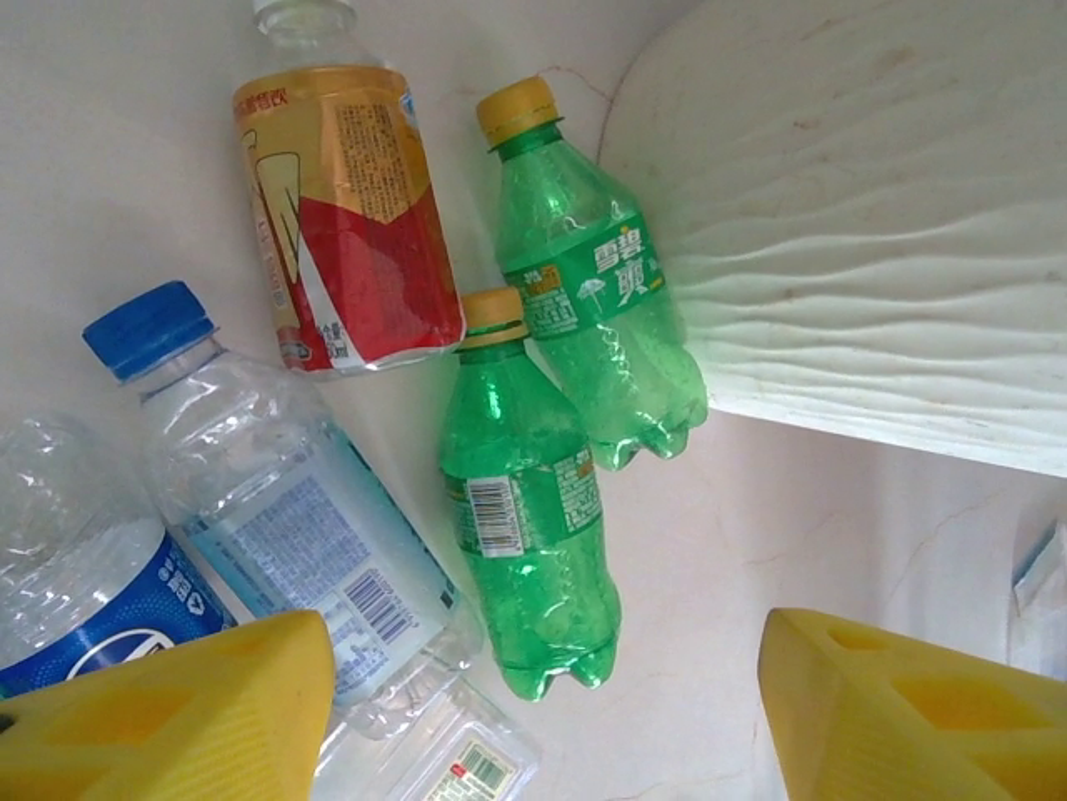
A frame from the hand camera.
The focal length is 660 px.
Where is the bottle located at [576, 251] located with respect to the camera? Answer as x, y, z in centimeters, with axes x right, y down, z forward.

1.6, -5.6, 24.7

